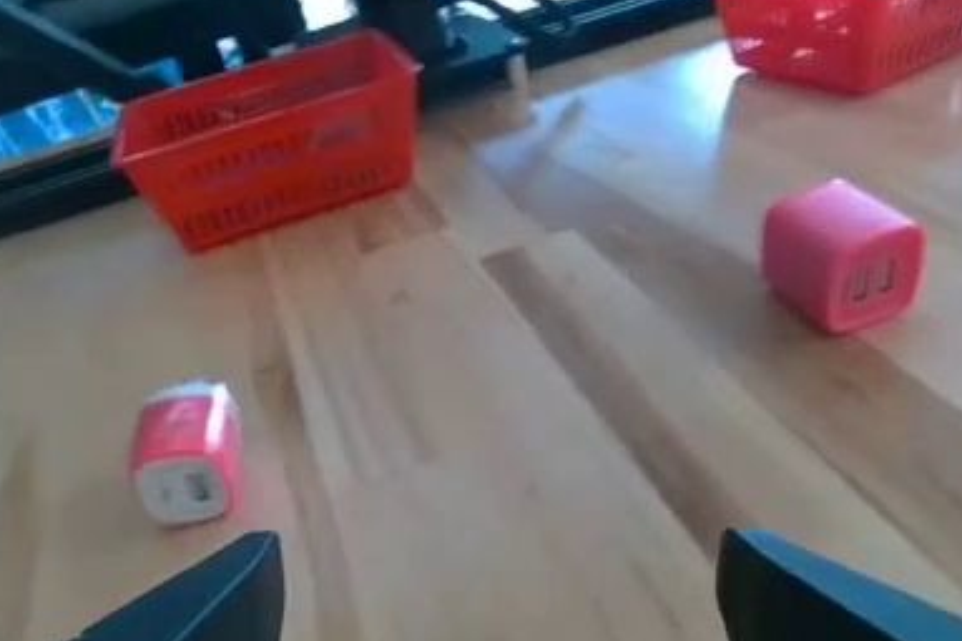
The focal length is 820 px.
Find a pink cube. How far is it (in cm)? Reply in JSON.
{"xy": [840, 242], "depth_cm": 24.4}
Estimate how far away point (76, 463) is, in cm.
29.5
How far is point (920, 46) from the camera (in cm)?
39.2
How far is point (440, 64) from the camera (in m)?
0.50
